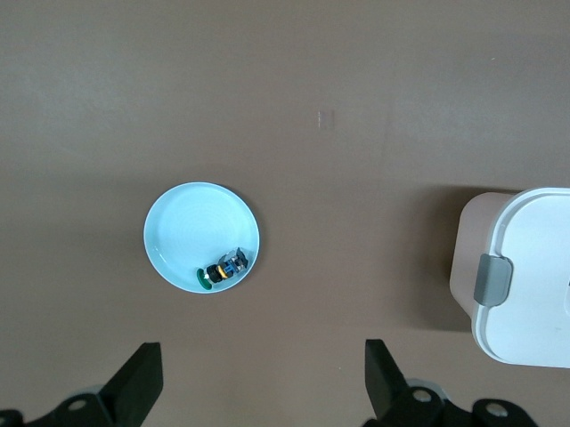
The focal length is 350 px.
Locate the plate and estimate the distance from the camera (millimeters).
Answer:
(192, 217), 568 millimeters

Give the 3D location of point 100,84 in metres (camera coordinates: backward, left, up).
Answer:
(-0.523, 0.287, 0.204)

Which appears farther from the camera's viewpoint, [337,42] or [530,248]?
[337,42]

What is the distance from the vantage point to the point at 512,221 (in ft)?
1.301

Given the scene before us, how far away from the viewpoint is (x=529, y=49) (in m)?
0.511

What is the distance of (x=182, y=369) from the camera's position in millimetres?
628

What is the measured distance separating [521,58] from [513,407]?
0.586 m

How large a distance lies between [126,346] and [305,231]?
384 mm

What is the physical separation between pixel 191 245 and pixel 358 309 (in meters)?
0.306

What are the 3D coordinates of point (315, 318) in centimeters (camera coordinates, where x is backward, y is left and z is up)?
(-60.5, -4.9, -17.7)

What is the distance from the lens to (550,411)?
642mm

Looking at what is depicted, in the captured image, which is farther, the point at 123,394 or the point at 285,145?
the point at 285,145

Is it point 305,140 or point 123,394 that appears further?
point 305,140

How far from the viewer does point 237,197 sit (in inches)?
21.71

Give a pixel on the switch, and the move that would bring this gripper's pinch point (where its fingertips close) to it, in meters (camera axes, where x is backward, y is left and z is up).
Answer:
(223, 269), offset (-0.389, 0.093, -0.022)

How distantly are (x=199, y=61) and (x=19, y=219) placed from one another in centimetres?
39.7

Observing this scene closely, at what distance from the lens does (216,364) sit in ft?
2.050

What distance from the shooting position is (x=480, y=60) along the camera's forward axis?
0.514m

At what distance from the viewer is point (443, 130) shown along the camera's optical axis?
536mm
